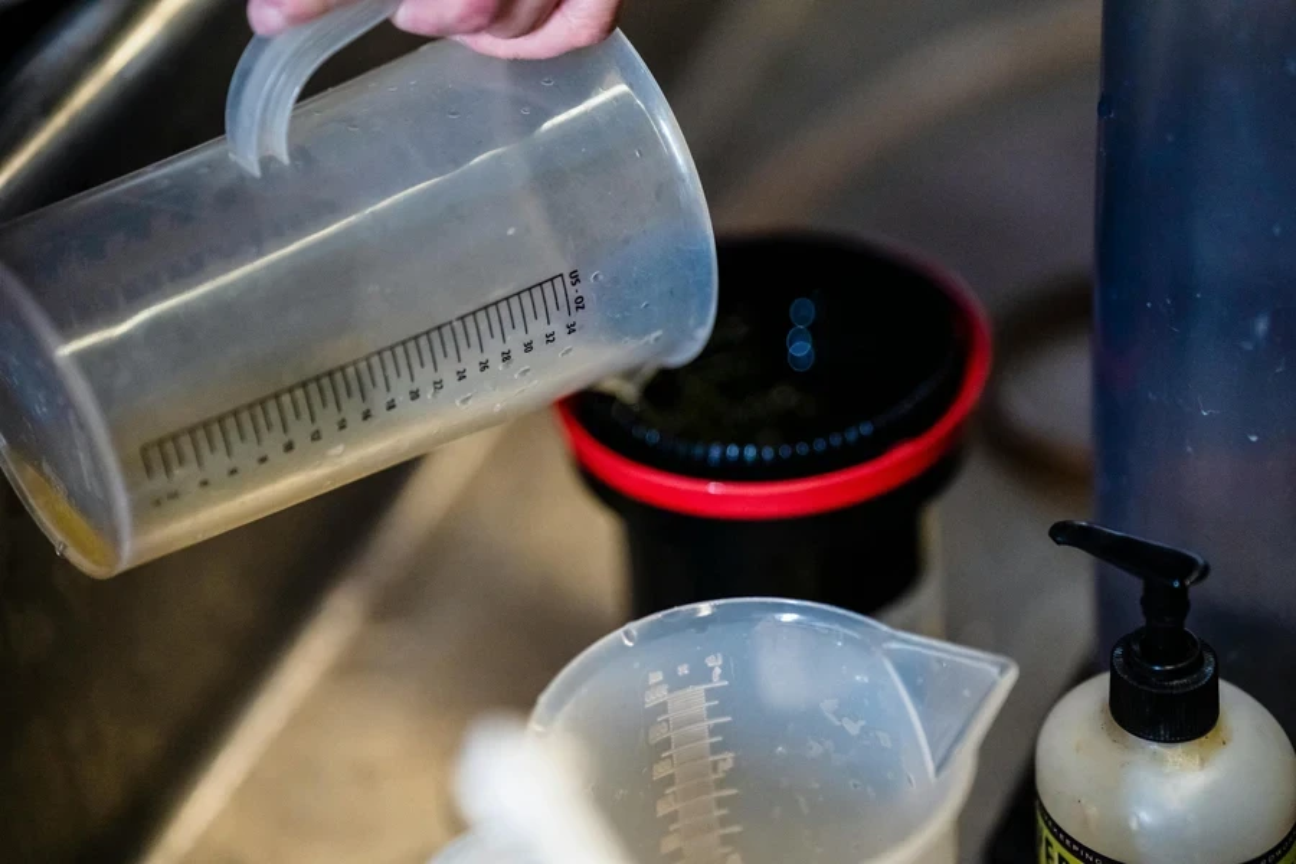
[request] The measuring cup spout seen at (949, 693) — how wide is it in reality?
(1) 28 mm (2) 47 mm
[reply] (2) 47 mm
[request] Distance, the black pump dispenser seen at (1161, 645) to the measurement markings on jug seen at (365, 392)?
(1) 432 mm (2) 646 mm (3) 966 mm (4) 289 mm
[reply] (4) 289 mm
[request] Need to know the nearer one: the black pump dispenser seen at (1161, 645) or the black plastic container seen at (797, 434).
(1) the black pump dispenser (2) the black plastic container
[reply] (1) the black pump dispenser
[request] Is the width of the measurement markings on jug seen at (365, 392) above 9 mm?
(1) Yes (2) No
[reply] (1) Yes
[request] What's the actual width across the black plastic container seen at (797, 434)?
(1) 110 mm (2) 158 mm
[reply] (2) 158 mm
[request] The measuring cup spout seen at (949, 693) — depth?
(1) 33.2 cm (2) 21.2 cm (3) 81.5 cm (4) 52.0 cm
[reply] (3) 81.5 cm
